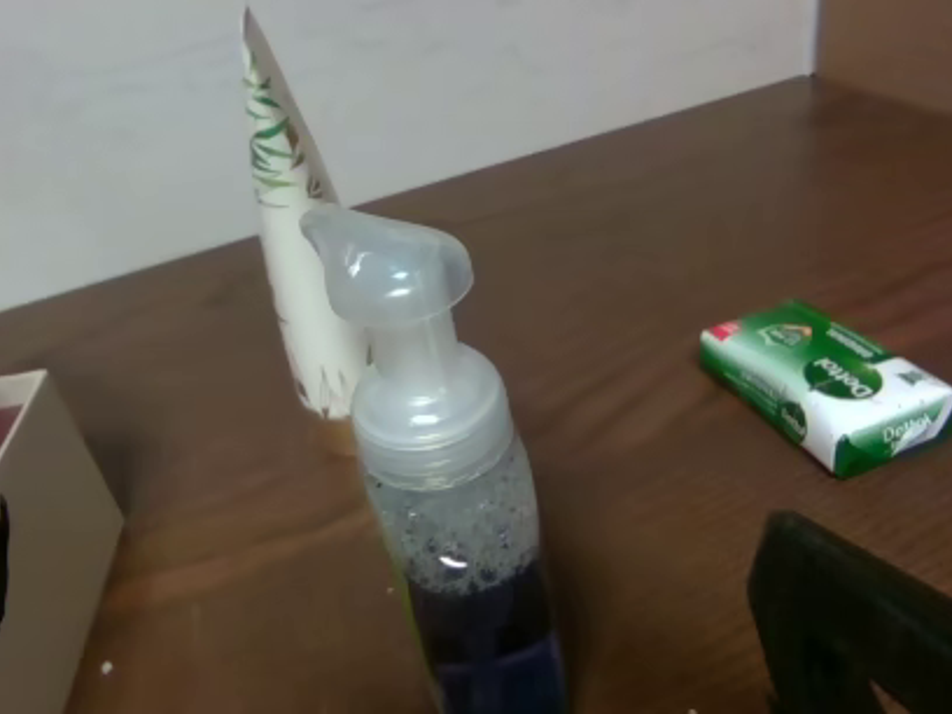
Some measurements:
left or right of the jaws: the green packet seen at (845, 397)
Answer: right
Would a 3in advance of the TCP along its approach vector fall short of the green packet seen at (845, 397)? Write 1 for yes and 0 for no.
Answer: 1
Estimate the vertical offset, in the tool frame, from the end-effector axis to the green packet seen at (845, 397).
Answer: down: 3.6in
